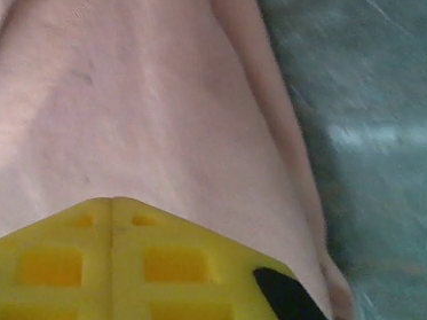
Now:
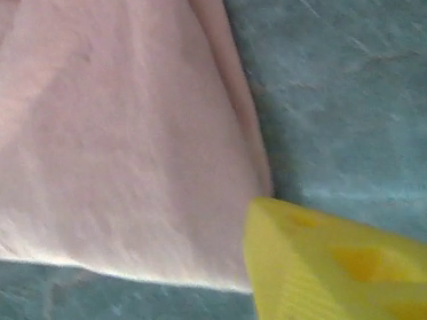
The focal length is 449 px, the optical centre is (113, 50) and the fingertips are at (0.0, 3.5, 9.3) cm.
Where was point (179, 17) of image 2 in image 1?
[199, 36]
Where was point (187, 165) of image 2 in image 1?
[216, 212]
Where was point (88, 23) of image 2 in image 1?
[87, 38]
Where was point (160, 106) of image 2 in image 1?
[179, 143]
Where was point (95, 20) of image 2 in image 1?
[94, 34]
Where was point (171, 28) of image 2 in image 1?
[189, 51]
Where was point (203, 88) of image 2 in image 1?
[233, 124]
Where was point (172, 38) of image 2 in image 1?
[191, 65]
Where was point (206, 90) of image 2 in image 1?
[238, 124]
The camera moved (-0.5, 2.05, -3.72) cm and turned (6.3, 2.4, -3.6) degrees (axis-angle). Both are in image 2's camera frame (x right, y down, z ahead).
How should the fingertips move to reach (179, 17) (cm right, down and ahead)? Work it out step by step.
Match in image 1: (199, 36)
Lens distortion: small
Corrected for the turn = (199, 36) rotated by (-6.3, -2.4, 3.6) degrees = (179, 90)
Parallax in y = 90 - 17 = 73 px
Pixels from centre = 90 - 50 = 40 px
Depth = (focal length * move down - pixels from centre * move ahead) / parallax = (449 * 2.05 - 40 * (-3.72)) / 73 = (920.45 - (-148.8)) / 73 = 1069.25 / 73 = 14.6 cm
Right of the camera = (x - centre x) * depth / focal length = (179 - 113) * 14.6 / 449 = 2.1 cm
Down from the camera = (y - centre y) * depth / focal length = (17 - 50) * 14.6 / 449 = -1.1 cm
Offset = (right, down, depth) - fingertips = (2.1, -1.1, 14.6) - (0.0, 3.5, 9.3) = (2.1, -4.6, 5.3) cm
Would closing now pinch that exact spot? no
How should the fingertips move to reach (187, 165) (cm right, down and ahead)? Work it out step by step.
Match in image 1: (216, 212)
Lens distortion: small
Corrected for the turn = (216, 212) rotated by (-6.3, -2.4, 3.6) degrees = (189, 275)
Parallax in y = 275 - 165 = 110 px
Pixels from centre = 275 - 50 = 225 px
Depth = (focal length * move down - pixels from centre * move ahead) / parallax = (449 * 2.05 - 225 * (-3.72)) / 110 = (920.45 - (-837)) / 110 = 1757.45 / 110 = 16.0 cm
Right of the camera = (x - centre x) * depth / focal length = (187 - 113) * 16.0 / 449 = 2.6 cm
Down from the camera = (y - centre y) * depth / focal length = (165 - 50) * 16.0 / 449 = 4.1 cm
Offset = (right, down, depth) - fingertips = (2.6, 4.1, 16.0) - (0.0, 3.5, 9.3) = (2.6, 0.6, 6.7) cm
Would closing now pinch that exact spot? no
